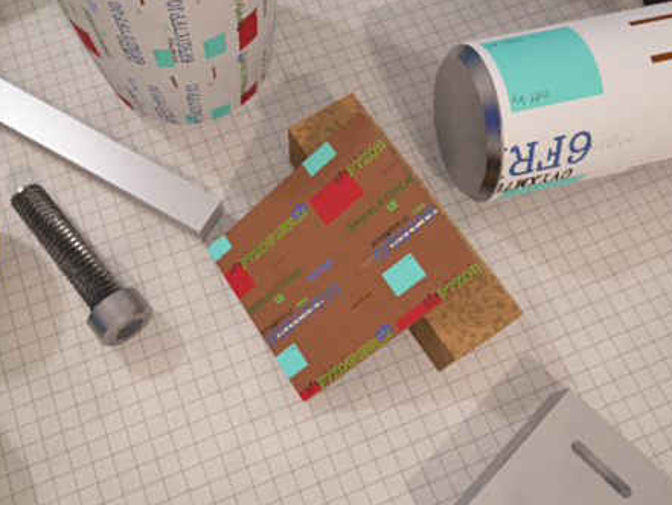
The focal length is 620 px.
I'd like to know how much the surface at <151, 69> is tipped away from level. ~86°
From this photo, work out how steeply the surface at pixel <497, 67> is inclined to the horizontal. ~7°
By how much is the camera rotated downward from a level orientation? ~69°
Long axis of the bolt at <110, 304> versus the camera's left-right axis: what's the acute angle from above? ~49°
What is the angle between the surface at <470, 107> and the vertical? ~0°
